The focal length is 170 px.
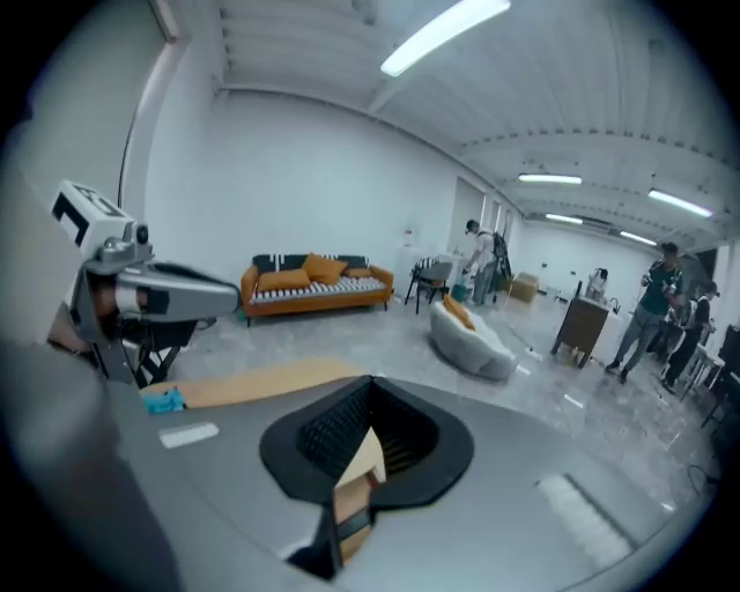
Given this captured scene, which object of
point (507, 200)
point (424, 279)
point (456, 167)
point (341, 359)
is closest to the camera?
point (341, 359)

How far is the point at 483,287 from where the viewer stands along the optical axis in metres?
3.014

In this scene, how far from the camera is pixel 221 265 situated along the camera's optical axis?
1724mm

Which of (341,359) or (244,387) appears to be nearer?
(244,387)

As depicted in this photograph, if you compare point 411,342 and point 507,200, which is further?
point 507,200

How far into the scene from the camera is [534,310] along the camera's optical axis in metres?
3.048

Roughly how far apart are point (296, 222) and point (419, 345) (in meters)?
2.051

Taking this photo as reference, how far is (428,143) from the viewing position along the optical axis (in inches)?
95.42

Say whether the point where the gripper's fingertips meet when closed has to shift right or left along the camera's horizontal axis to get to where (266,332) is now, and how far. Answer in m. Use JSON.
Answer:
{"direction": "left", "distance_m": 1.067}

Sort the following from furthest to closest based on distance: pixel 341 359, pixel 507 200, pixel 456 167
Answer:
pixel 507 200 > pixel 456 167 > pixel 341 359

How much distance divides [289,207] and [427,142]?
2554mm

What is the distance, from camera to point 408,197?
264.2cm

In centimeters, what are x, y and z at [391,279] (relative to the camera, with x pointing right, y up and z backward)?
(23.8, 15.6, -219.8)

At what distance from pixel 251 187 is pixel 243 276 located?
3.637 feet

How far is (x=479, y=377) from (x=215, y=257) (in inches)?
120.71

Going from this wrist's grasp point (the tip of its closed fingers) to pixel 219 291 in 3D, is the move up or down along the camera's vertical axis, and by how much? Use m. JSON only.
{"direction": "up", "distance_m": 0.053}

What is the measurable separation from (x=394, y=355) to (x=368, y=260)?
5.212 feet

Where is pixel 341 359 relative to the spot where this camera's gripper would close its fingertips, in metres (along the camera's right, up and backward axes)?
(-0.254, -0.516, -1.290)

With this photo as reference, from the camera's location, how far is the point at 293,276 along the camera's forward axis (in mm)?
1721

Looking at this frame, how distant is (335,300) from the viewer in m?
1.910

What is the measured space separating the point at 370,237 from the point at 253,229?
1.608 meters

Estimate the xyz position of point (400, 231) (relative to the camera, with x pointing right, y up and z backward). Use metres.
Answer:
(0.466, 0.996, -2.794)

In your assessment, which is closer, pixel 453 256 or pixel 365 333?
pixel 365 333

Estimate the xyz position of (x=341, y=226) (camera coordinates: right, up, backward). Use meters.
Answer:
(-0.432, 0.912, -2.315)

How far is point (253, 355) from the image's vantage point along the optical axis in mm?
1240

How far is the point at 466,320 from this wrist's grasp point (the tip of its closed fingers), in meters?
1.488

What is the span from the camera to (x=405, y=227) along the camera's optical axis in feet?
9.193
